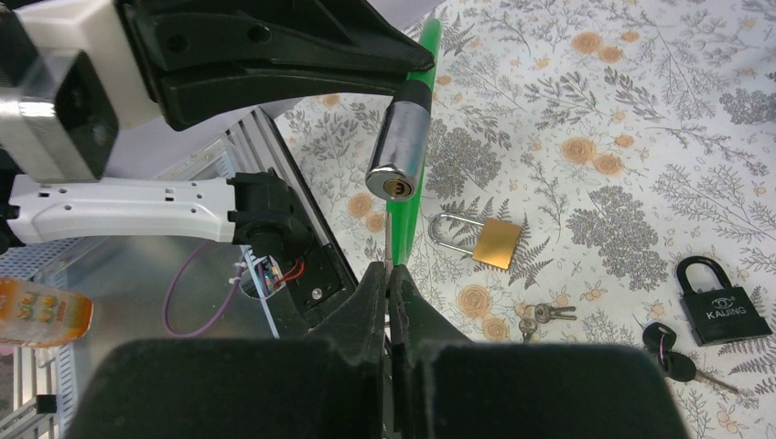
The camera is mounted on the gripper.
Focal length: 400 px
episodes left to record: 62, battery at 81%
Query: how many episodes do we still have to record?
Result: there are 62 episodes left to record.
Query: Figure out the length of the black padlock at (x=723, y=306). Answer in metres.
Result: 0.086
Query: Please give distance of the black padlock at (x=723, y=306) from the brass padlock at (x=494, y=240). Answer in metres.
Result: 0.229
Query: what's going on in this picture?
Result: robot grippers are working over a flowery tablecloth with padlocks and keys lying on it, and one arm is holding up a silver cylinder-shaped lock.
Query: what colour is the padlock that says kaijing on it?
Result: it's black.
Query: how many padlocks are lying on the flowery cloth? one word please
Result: two
